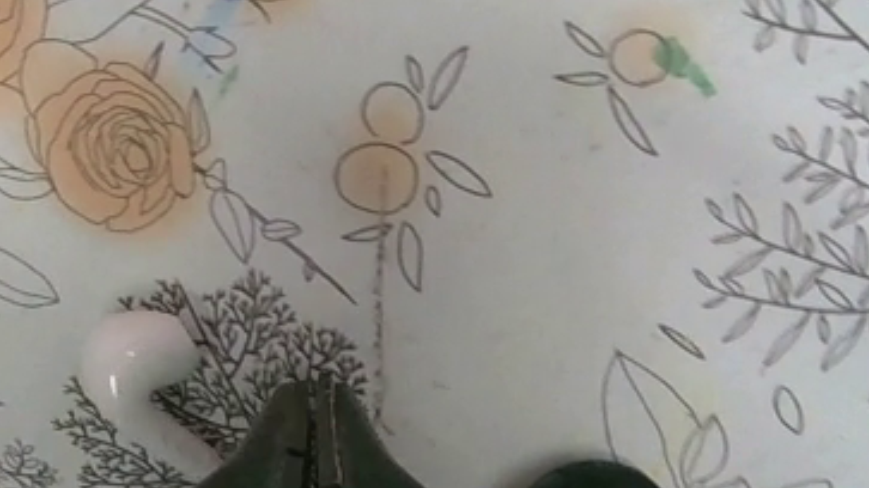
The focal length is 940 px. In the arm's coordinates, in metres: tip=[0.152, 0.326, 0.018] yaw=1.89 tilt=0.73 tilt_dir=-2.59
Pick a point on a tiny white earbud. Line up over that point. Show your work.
Tiny white earbud: at (137, 352)
Where the gripper would land: (320, 397)
Offset right in the picture ≈ -0.028 m
Offset up in the picture ≈ 0.009 m
Picture right, in the arm's axes = (cos(yaw), sin(yaw)) = (cos(1.89), sin(1.89)) = (-0.314, 0.949)
Picture up, in the arm's axes = (-sin(yaw), cos(yaw)) = (-0.949, -0.314)
Move = offset right × picture right + offset up × picture up = -0.028 × (-0.314, 0.949) + 0.009 × (-0.949, -0.314) = (0.000, -0.029) m
Target = tip + move = (0.152, 0.326) + (0.000, -0.029) = (0.152, 0.297) m
Length of the move = √(0.000² + (-0.029)²) = 0.029 m
Lined up before the move (within 0.02 m)? 0.029 ≥ 0.02, so no
